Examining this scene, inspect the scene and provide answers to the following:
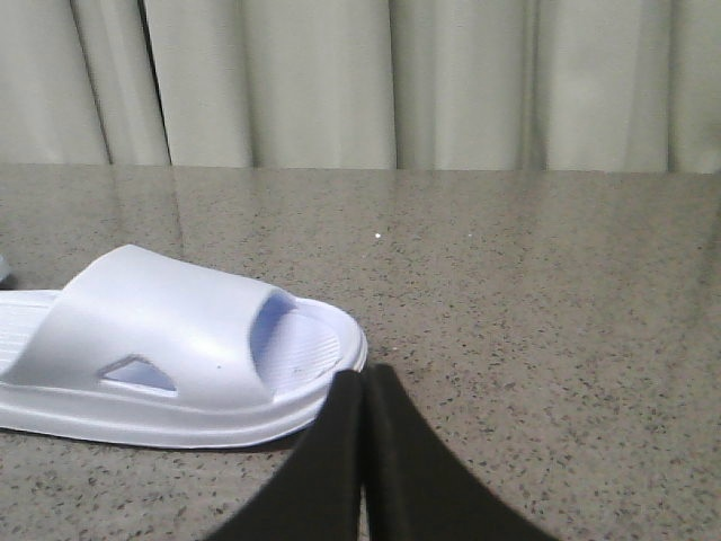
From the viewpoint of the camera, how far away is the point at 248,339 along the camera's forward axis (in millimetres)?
227

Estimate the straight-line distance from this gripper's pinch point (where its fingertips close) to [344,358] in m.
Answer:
0.120

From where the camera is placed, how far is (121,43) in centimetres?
59.9

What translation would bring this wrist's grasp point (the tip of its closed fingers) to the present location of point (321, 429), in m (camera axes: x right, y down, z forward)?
(-0.008, -0.005, -0.030)

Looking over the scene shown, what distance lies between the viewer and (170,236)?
17.49 inches

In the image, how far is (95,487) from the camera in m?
0.207

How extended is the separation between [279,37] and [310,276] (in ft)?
1.145

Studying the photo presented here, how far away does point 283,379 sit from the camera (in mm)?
242

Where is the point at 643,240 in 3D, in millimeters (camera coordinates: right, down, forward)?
(212, -14, 421)

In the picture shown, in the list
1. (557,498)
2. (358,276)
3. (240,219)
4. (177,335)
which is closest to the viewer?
(557,498)

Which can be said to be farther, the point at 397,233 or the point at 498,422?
the point at 397,233

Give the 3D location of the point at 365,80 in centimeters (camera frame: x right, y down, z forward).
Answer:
(0.1, -19.0, 59.0)

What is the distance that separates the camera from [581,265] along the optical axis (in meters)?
0.382

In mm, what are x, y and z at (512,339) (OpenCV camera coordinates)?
(79, 44, 297)

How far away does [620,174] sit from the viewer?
0.589 metres

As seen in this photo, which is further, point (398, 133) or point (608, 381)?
point (398, 133)

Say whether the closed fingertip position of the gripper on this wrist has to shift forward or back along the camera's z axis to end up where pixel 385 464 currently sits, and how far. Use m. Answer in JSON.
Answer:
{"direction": "back", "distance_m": 0.039}

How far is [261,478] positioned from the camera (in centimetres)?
20.9

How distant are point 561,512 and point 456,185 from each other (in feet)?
1.320

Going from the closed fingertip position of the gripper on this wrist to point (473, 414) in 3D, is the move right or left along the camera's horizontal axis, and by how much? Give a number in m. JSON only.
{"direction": "right", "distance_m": 0.047}

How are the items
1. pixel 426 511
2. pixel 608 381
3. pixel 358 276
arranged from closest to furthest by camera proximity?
1. pixel 426 511
2. pixel 608 381
3. pixel 358 276

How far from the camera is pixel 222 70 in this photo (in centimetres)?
60.2

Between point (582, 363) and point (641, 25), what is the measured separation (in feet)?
1.397

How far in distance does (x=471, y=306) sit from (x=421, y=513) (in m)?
0.272

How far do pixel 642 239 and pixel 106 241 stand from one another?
414 mm

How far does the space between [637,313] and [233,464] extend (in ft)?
0.781
